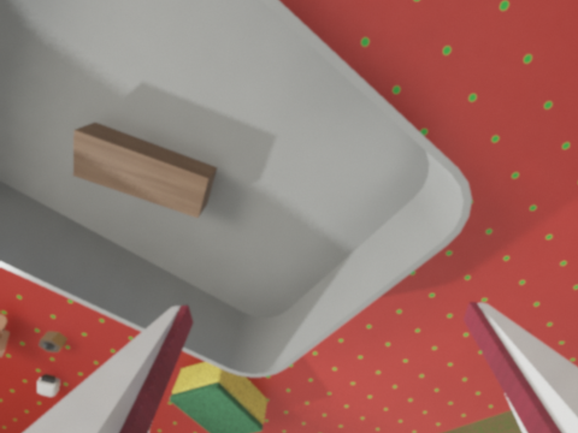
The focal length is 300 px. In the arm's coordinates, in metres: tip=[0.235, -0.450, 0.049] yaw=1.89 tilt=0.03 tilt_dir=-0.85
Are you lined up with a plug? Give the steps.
Plug: at (48, 385)
Where the gripper would land: (322, 161)
Offset right in the picture ≈ -0.308 m
Offset up in the picture ≈ -0.267 m
Picture right, in the arm's axes = (cos(yaw), sin(yaw)) = (cos(1.89), sin(1.89)) = (-0.314, 0.949)
Picture up, in the arm's axes = (-sin(yaw), cos(yaw)) = (-0.949, -0.314)
Move = offset right × picture right + offset up × picture up = -0.308 × (-0.314, 0.949) + (-0.267) × (-0.949, -0.314) = (0.350, -0.208) m
Target = tip + move = (0.235, -0.450) + (0.350, -0.208) = (0.585, -0.658) m
Length of the move = √(0.350² + (-0.208)²) = 0.407 m
Lined up (within 0.02 m)? 0.407 ≥ 0.02, so no
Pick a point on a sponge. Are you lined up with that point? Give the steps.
Sponge: at (219, 401)
Where the gripper would land: (322, 161)
Offset right in the picture ≈ -0.101 m
Offset up in the picture ≈ -0.244 m
Picture right, in the arm's axes = (cos(yaw), sin(yaw)) = (cos(1.89), sin(1.89)) = (-0.314, 0.949)
Picture up, in the arm's axes = (-sin(yaw), cos(yaw)) = (-0.949, -0.314)
Move = offset right × picture right + offset up × picture up = -0.101 × (-0.314, 0.949) + (-0.244) × (-0.949, -0.314) = (0.263, -0.019) m
Target = tip + move = (0.235, -0.450) + (0.263, -0.019) = (0.498, -0.469) m
Length of the move = √(0.263² + (-0.019)²) = 0.264 m
Lined up (within 0.02 m)? 0.264 ≥ 0.02, so no
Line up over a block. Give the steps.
Block: at (142, 168)
Where the gripper would land: (322, 161)
Offset right in the picture ≈ -0.115 m
Offset up in the picture ≈ 0.002 m
Picture right, in the arm's axes = (cos(yaw), sin(yaw)) = (cos(1.89), sin(1.89)) = (-0.314, 0.949)
Picture up, in the arm's axes = (-sin(yaw), cos(yaw)) = (-0.949, -0.314)
Move = offset right × picture right + offset up × picture up = -0.115 × (-0.314, 0.949) + 0.002 × (-0.949, -0.314) = (0.034, -0.110) m
Target = tip + move = (0.235, -0.450) + (0.034, -0.110) = (0.269, -0.560) m
Length of the move = √(0.034² + (-0.110)²) = 0.115 m
Lined up already (within 0.02 m)? 0.115 ≥ 0.02, so no
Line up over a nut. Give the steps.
Nut: at (52, 342)
Where the gripper would land: (322, 161)
Offset right in the picture ≈ -0.269 m
Offset up in the picture ≈ -0.189 m
Picture right, in the arm's axes = (cos(yaw), sin(yaw)) = (cos(1.89), sin(1.89)) = (-0.314, 0.949)
Picture up, in the arm's axes = (-sin(yaw), cos(yaw)) = (-0.949, -0.314)
Move = offset right × picture right + offset up × picture up = -0.269 × (-0.314, 0.949) + (-0.189) × (-0.949, -0.314) = (0.264, -0.196) m
Target = tip + move = (0.235, -0.450) + (0.264, -0.196) = (0.499, -0.646) m
Length of the move = √(0.264² + (-0.196)²) = 0.329 m
Lined up already (within 0.02 m)? 0.329 ≥ 0.02, so no
